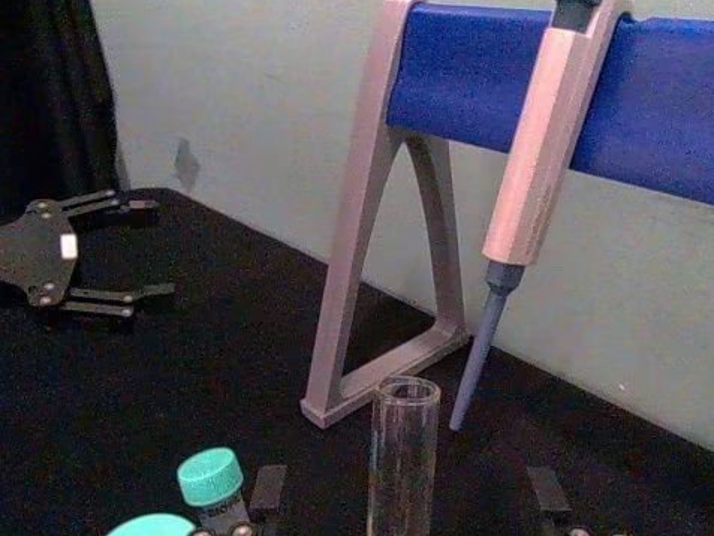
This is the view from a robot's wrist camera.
depth to pixel <470, 303>	51 cm
which farther pixel <496, 142> or pixel <565, 20>	pixel <496, 142>
Euclidean pixel <126, 321>–pixel <476, 135>	22 cm
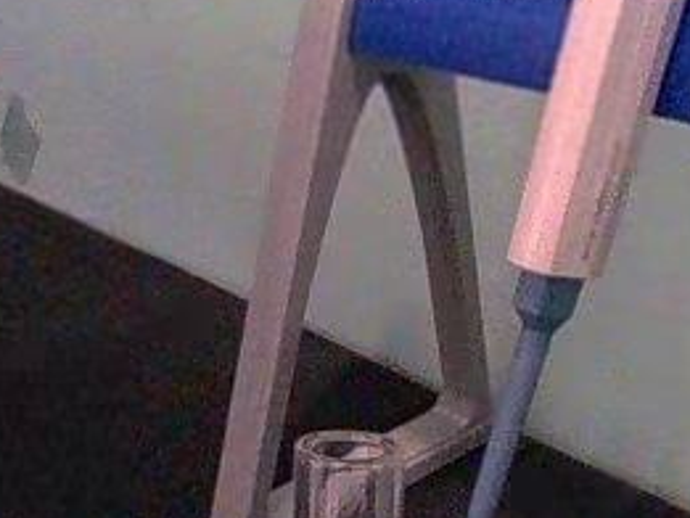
depth to pixel <125, 463>	49 cm
which farther pixel <300, 109> or pixel <6, 64>	pixel <6, 64>
Euclidean pixel <125, 463>–pixel <157, 207>	26 cm
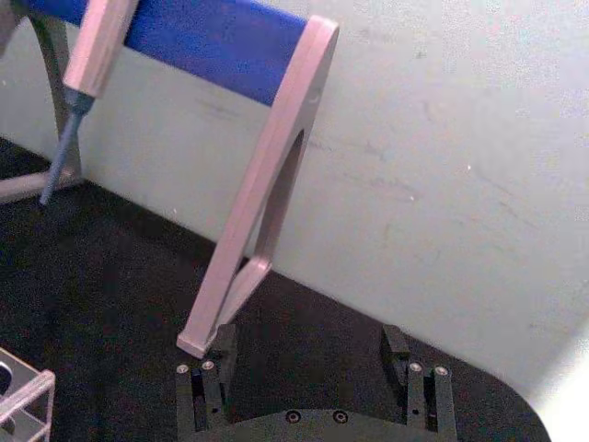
depth to pixel <364, 33>	35 cm
which farther pixel <557, 226> or pixel <167, 27>	pixel <557, 226>
Euclidean pixel <557, 226>–pixel <167, 27>	40 cm
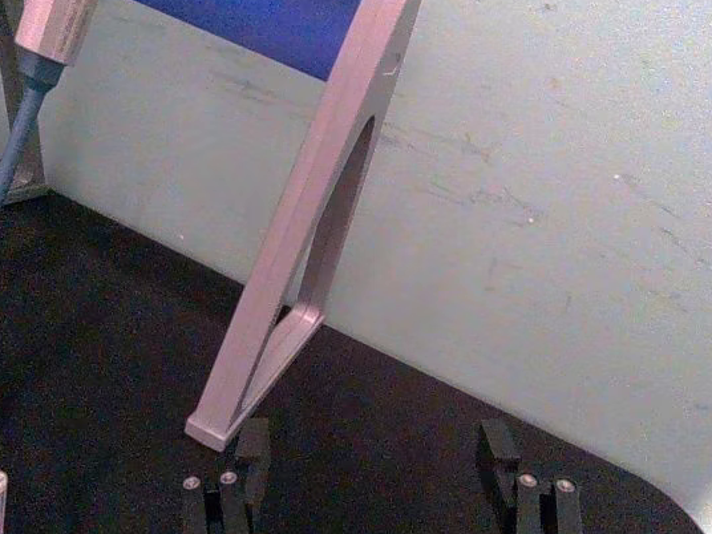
depth to pixel <388, 61>	26 cm
which farther pixel <539, 177> or pixel <359, 0>	pixel <539, 177>
Euclidean pixel <565, 433>–pixel <359, 0>	36 cm
